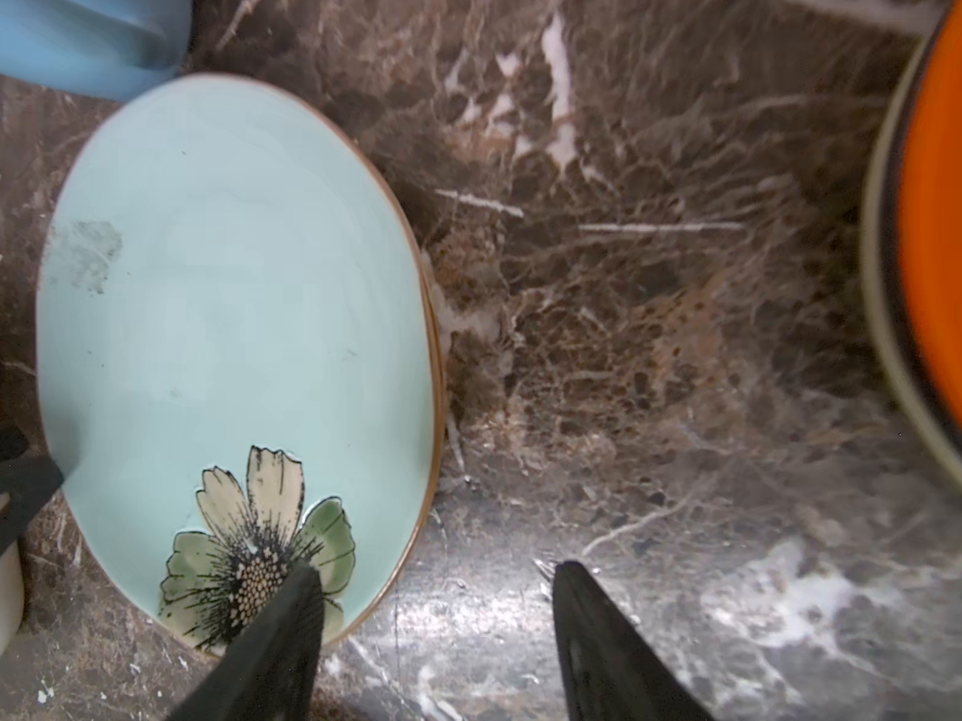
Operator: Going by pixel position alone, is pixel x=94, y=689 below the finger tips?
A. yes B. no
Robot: A. yes
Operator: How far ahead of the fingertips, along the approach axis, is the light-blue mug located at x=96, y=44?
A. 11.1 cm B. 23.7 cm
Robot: A. 11.1 cm
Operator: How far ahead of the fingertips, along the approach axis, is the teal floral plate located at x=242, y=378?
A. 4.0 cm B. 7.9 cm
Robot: B. 7.9 cm
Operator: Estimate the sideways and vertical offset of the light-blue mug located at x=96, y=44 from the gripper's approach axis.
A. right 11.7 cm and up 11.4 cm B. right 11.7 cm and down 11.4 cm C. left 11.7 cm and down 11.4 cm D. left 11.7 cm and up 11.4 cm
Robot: D. left 11.7 cm and up 11.4 cm
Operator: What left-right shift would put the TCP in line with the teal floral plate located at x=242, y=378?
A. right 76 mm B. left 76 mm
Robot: B. left 76 mm
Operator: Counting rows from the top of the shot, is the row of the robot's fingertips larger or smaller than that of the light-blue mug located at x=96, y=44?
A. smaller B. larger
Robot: B. larger
